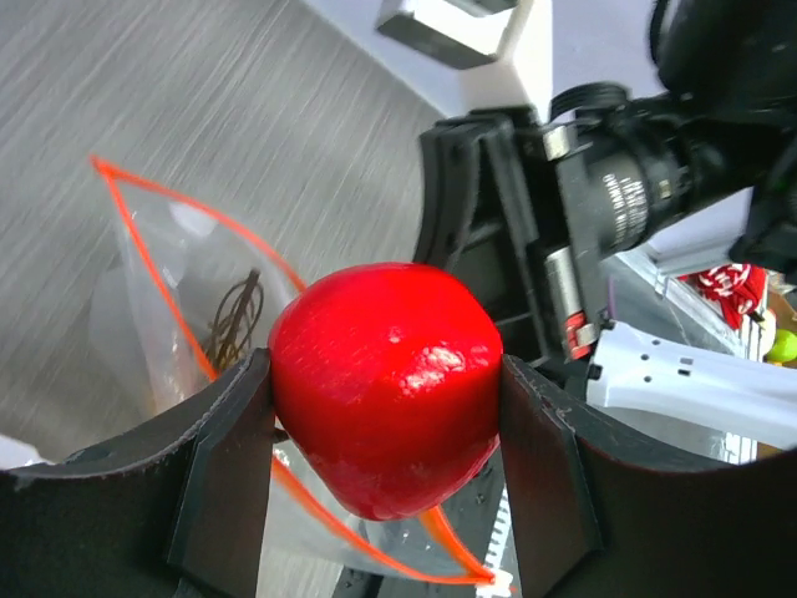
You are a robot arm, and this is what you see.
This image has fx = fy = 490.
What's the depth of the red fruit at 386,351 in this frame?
122 mm
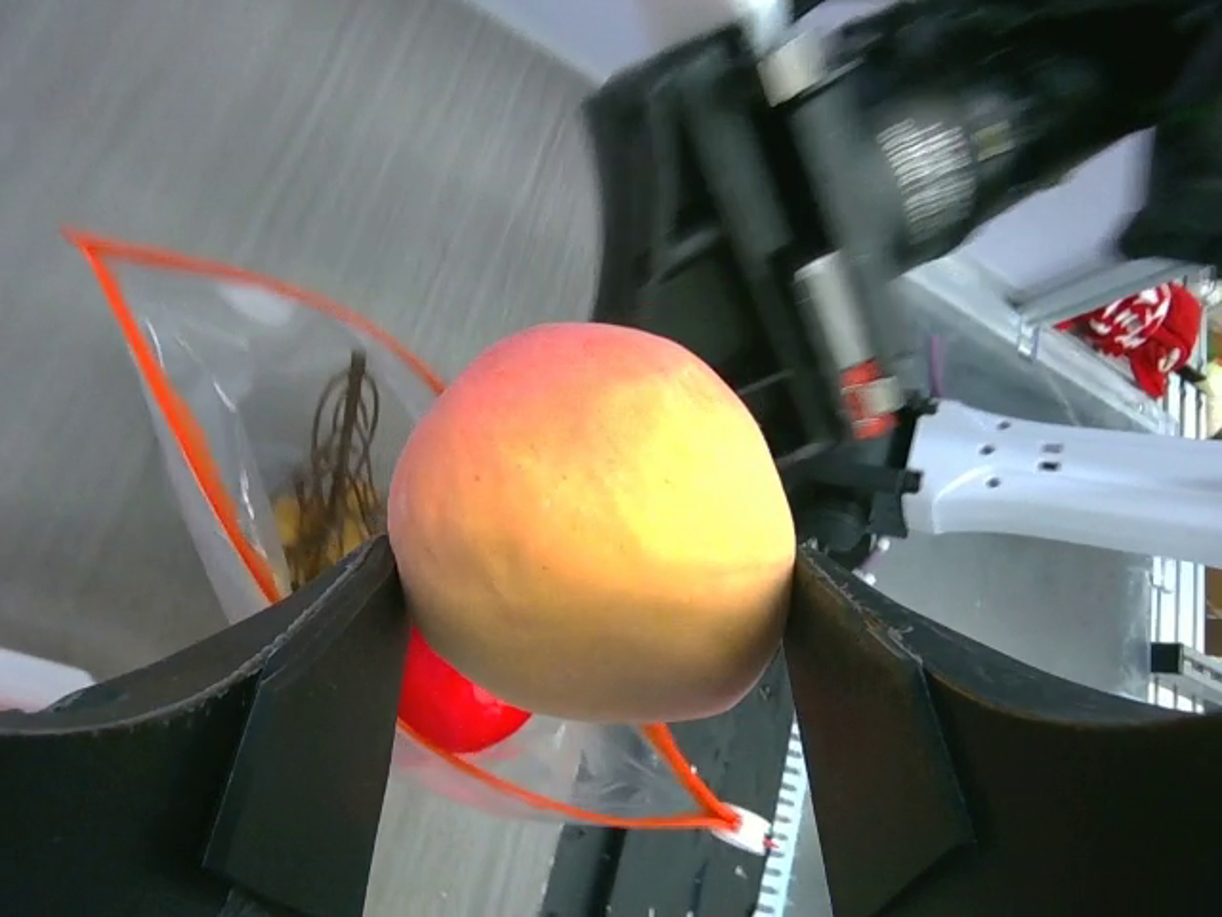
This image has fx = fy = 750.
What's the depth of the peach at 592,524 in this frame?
118 mm
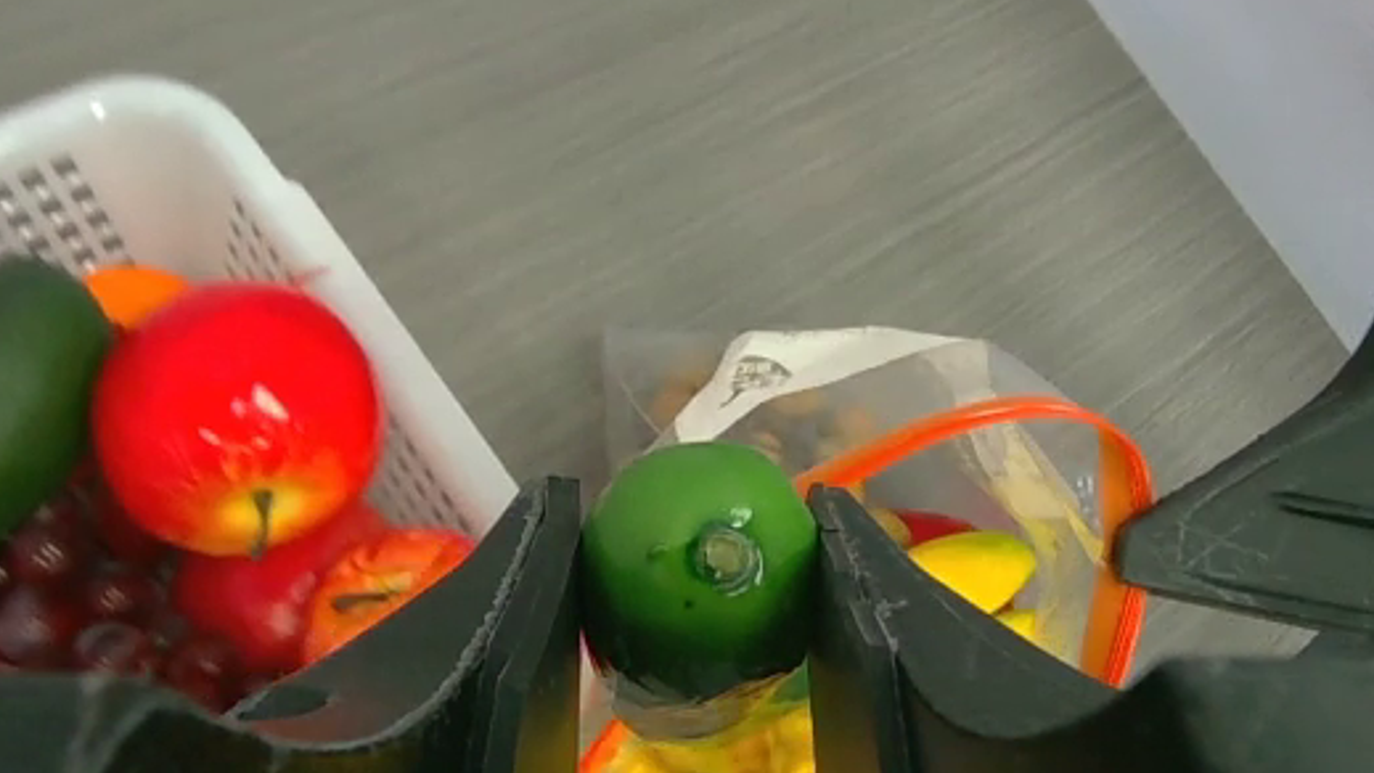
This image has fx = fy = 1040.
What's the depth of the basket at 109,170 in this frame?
352 mm
